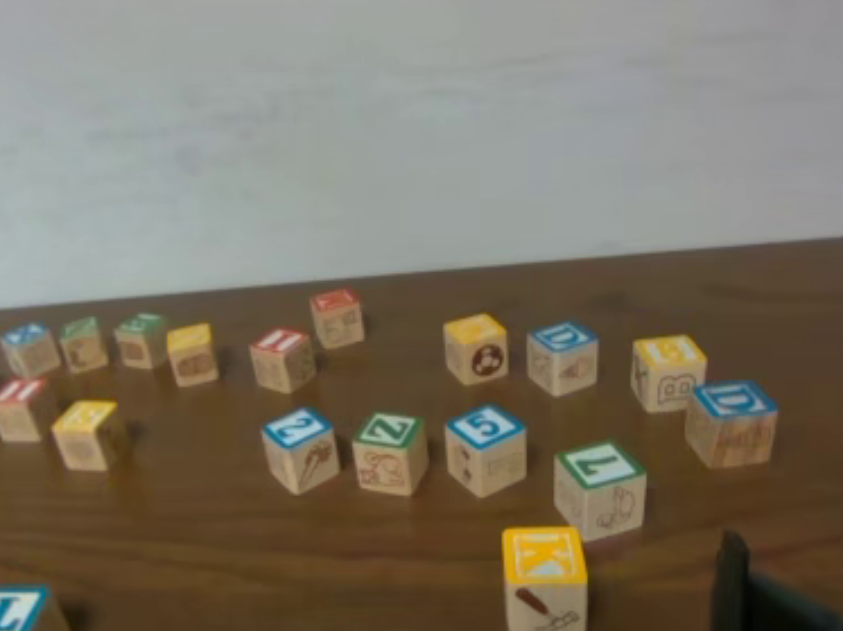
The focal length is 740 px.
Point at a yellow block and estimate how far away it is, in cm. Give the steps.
Location: (543, 555)
Edge pixels: (505, 555), (581, 555)
Size in the image = 581 − 505 = 76 px
Actual size ≈ 2.9 cm
Depth = focal length × actual size ÷ size in the image = 740 × 2.9 ÷ 76 = 28.2 cm
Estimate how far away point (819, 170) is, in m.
0.54
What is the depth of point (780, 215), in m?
0.56
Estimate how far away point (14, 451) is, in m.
0.47
